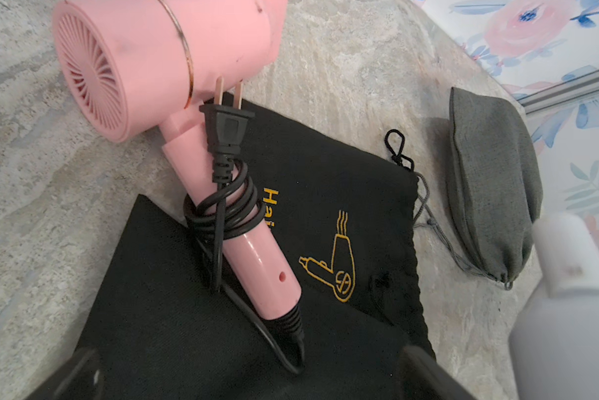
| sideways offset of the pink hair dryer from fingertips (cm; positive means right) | -5 |
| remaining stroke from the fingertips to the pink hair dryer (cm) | 10 |
